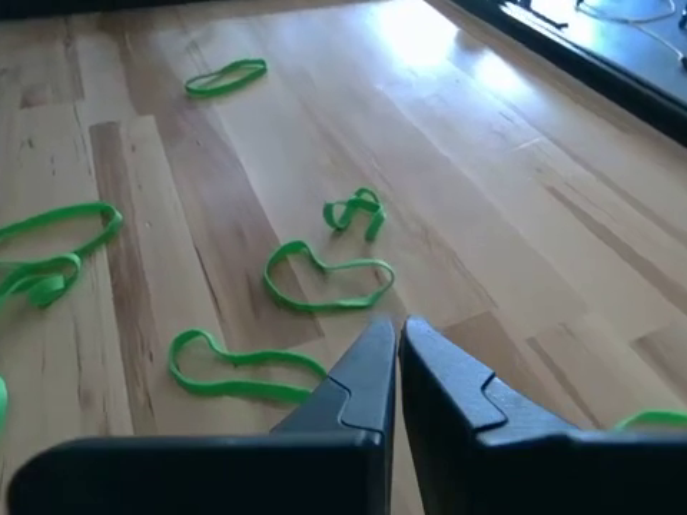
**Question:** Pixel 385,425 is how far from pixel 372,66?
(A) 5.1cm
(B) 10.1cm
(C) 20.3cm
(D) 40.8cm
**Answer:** (D)

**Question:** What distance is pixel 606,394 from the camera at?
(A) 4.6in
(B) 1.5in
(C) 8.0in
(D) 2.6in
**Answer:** (C)

